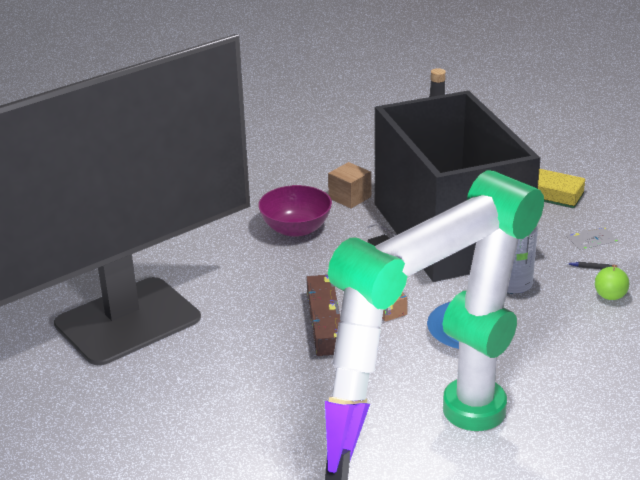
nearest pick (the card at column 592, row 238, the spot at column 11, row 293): spot at column 11, row 293
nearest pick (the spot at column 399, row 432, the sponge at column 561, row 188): spot at column 399, row 432
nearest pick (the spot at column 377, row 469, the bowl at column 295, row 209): spot at column 377, row 469
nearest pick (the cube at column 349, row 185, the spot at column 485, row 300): spot at column 485, row 300
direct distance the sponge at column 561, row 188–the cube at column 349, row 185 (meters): 0.43
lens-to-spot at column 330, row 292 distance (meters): 2.00
